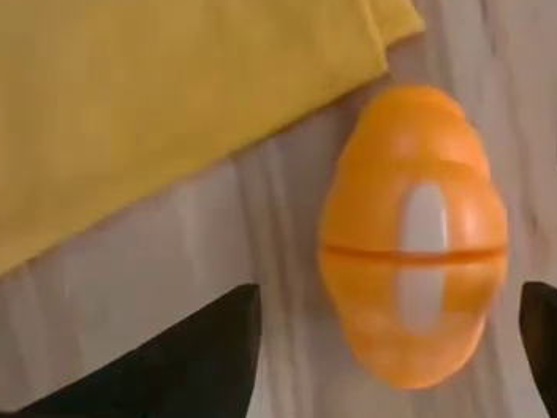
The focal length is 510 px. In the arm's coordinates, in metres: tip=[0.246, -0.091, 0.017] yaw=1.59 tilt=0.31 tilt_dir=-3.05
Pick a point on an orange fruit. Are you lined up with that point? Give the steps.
Orange fruit: pixel (413, 231)
Where the gripper would land: (398, 303)
Error right in the image ~ 0.002 m
Error up in the image ~ 0.016 m
Image right, in the arm's axes = (cos(yaw), sin(yaw)) = (cos(1.59), sin(1.59)) = (-0.019, 1.000)
Image up, in the arm's axes = (-sin(yaw), cos(yaw)) = (-1.000, -0.019)
Move = error right * image right + error up * image up = 0.002 * (-0.019, 1.000) + 0.016 * (-1.000, -0.019) = (-0.016, 0.002) m
Target = tip + move = (0.246, -0.091) + (-0.016, 0.002) = (0.230, -0.089) m
Length of the move = sqrt((-0.016)**2 + 0.002**2) = 0.016 m
Lined up (within 0.02 m)? 0.016 < 0.02, so yes
